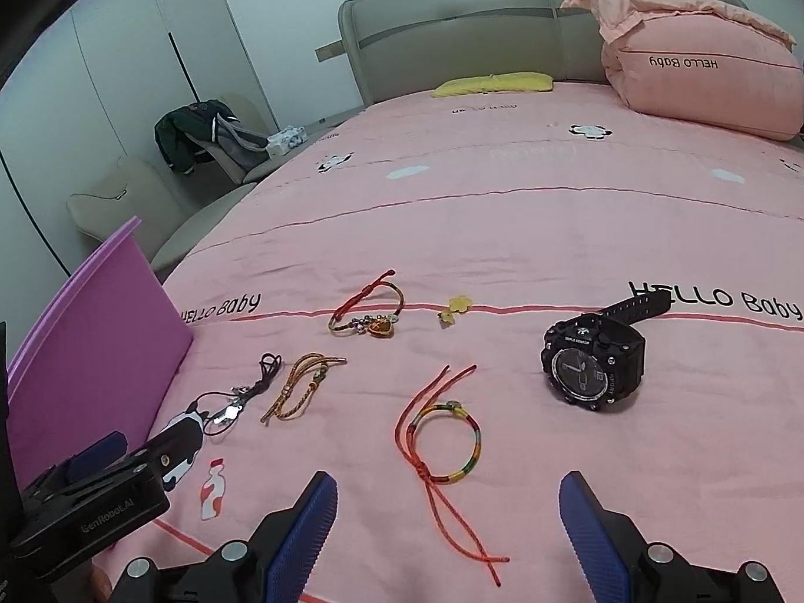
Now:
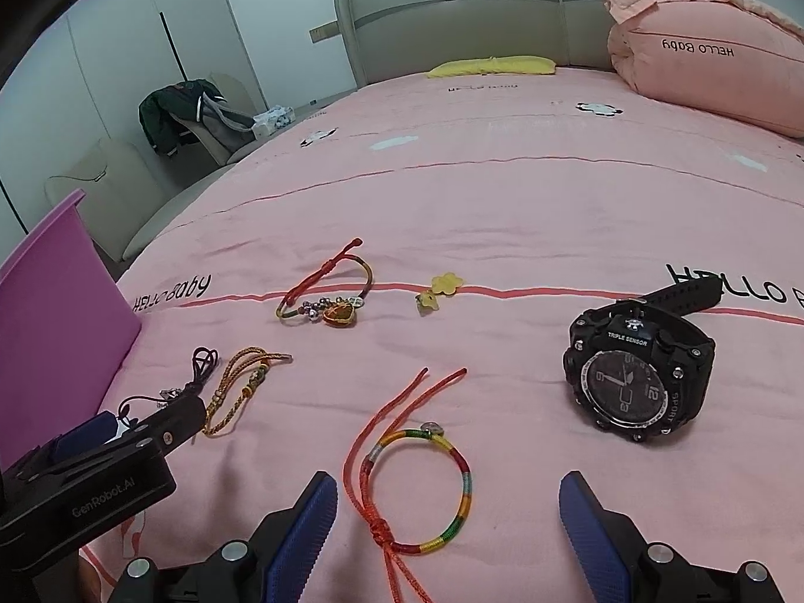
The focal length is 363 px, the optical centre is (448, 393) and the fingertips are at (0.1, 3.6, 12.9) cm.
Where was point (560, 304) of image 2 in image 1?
[542, 317]
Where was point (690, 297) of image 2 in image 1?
[641, 307]
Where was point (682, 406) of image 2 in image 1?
[619, 383]
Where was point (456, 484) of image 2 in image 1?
[471, 437]
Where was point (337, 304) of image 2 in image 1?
[378, 320]
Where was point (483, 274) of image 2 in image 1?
[488, 295]
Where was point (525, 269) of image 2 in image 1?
[519, 290]
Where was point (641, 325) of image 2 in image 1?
[587, 331]
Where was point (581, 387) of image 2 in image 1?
[552, 374]
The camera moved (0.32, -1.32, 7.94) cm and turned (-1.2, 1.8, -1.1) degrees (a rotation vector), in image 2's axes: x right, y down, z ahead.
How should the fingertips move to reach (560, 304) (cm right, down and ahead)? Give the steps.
Match in image 1: (542, 317)
Lens distortion: small
Corrected for the turn = (542, 317) rotated by (1.2, -1.8, 1.1) degrees = (532, 311)
Shift in x = 532 − 560 = -28 px
Pixels from centre = 532 − 448 = 84 px
Depth = (focal length × move right − pixels from centre × move ahead) ÷ shift = (363 × 0.32 − 84 × 7.94) ÷ (-28) = (116.16 − 666.96) ÷ (-28) = -550.8 ÷ (-28) = 19.7 cm
Right of the camera ≈ 6.4 cm
Down from the camera ≈ -5.1 cm
From the fingertips = (right, down, depth) − fingertips = (6.4, -5.1, 19.7) − (0.1, 3.6, 12.9) = (6.3, -8.7, 6.8) cm
Would the fingertips close on that exact spot? no
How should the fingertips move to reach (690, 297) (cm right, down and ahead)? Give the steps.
Match in image 1: (641, 307)
Lens distortion: too large to triangulate
Depth ≈ 17.2 cm
Right of the camera ≈ 14.1 cm
Down from the camera ≈ -5.6 cm
From the fingertips = (right, down, depth) − fingertips = (14.1, -5.6, 17.2) − (0.1, 3.6, 12.9) = (14.0, -9.2, 4.3) cm
Would the fingertips close on that exact spot? no
